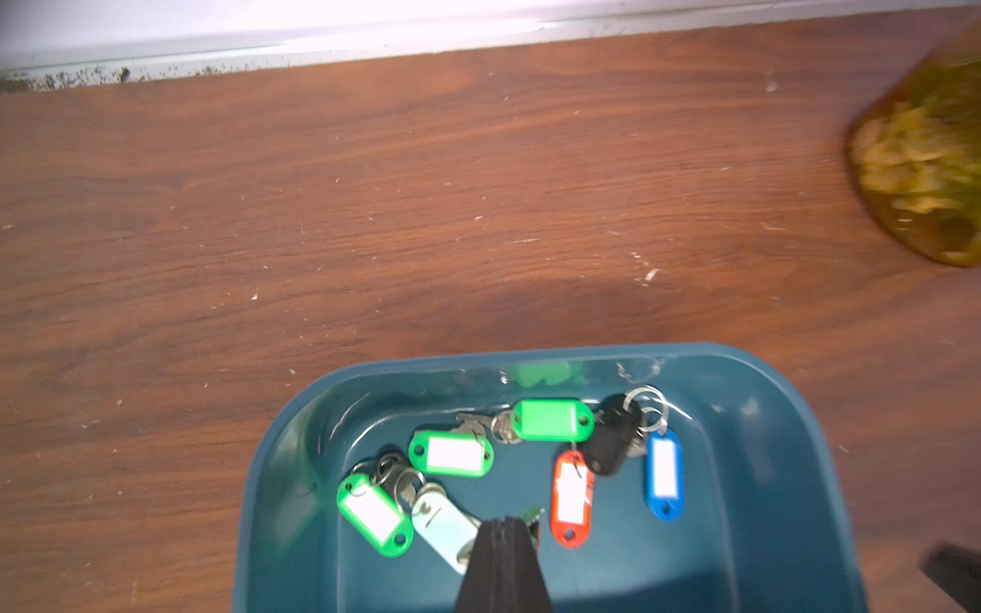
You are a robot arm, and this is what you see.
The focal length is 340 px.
<question>What width must the gripper clear to close on the red tag @ (574, 477)? Roughly is fine.</question>
<answer>22 millimetres</answer>
<question>length the green-tagged key @ (543, 420) please
Roughly is fine.</question>
<answer>49 millimetres</answer>
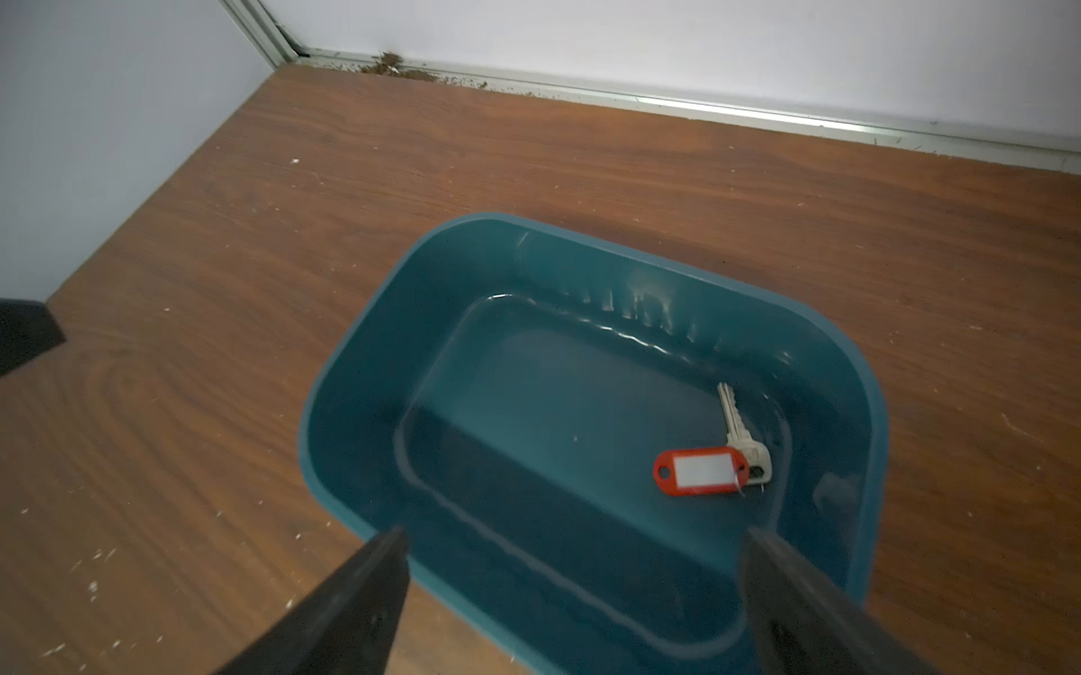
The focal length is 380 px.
<question>length the red-tagged key please
Roughly is fine.</question>
<answer>50 millimetres</answer>
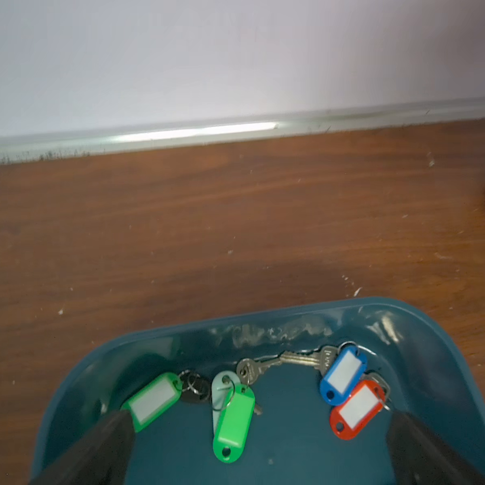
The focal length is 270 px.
<question>length the blue-tagged key @ (344, 374) please
Roughly is fine.</question>
<answer>46 millimetres</answer>
